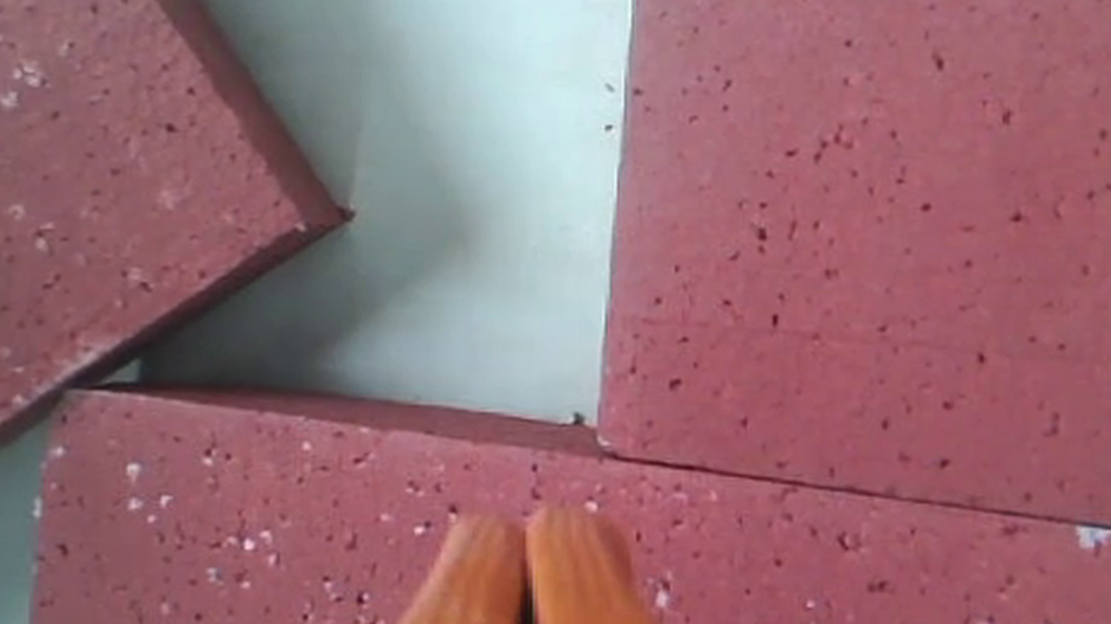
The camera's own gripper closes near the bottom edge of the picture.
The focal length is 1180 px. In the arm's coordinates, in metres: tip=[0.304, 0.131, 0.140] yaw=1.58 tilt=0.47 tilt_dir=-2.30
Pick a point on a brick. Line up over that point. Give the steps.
Brick: at (27, 157)
Spot straight below the gripper: (725, 440)
Offset right in the picture ≈ -0.138 m
Offset up in the picture ≈ 0.050 m
Picture right, in the arm's axes = (cos(yaw), sin(yaw)) = (cos(1.58), sin(1.58)) = (-0.009, 1.000)
Picture up, in the arm's axes = (-sin(yaw), cos(yaw)) = (-1.000, -0.009)
Move = offset right · picture right + offset up · picture up = -0.138 · (-0.009, 1.000) + 0.050 · (-1.000, -0.009) = (-0.049, -0.138) m
Goal = tip + move = (0.304, 0.131) + (-0.049, -0.138) = (0.255, -0.007) m
Length of the move = √((-0.049)² + (-0.138)²) = 0.146 m
Lined up before moving (within 0.02 m)? 0.146 ≥ 0.02, so no
